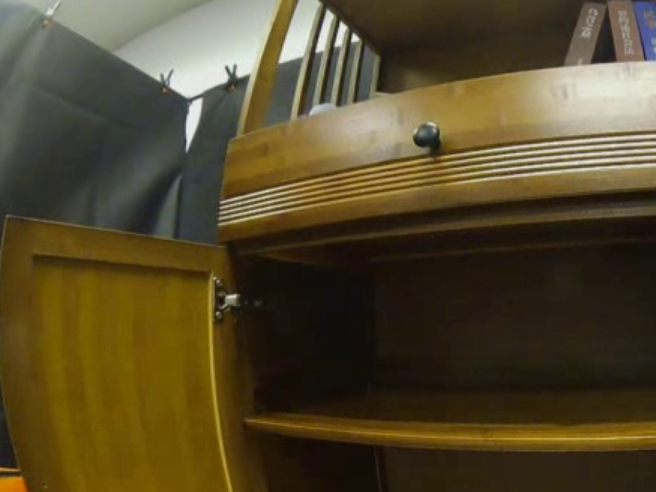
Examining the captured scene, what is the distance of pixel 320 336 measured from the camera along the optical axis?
755 millimetres

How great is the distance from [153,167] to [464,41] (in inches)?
35.69

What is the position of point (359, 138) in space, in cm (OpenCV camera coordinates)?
(2.7, -12.9, 50.8)

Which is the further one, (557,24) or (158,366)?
(557,24)

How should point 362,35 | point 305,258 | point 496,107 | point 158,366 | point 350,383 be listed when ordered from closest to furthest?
point 496,107 < point 158,366 < point 305,258 < point 350,383 < point 362,35

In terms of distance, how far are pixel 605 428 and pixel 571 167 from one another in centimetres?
28.5

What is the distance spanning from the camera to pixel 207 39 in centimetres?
192.8

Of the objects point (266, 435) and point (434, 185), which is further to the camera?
point (266, 435)

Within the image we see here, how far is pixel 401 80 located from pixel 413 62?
57 millimetres

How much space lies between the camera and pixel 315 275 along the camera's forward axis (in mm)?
763

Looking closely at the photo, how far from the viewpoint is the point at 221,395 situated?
21.90 inches

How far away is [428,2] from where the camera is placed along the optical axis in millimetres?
837

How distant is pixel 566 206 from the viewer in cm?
38.0

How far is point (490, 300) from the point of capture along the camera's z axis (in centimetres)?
79.6

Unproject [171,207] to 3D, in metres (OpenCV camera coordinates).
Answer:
(-0.460, -0.132, 1.336)

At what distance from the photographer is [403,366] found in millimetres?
859

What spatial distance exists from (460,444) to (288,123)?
1.477ft

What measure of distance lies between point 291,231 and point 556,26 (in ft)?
2.466

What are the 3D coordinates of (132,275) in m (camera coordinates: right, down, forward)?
(-0.217, 0.026, 0.493)

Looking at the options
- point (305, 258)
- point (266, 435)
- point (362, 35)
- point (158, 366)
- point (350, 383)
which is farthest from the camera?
point (362, 35)

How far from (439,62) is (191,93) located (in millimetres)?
1070

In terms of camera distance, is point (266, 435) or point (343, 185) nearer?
point (343, 185)

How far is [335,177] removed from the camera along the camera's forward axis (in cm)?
51.0
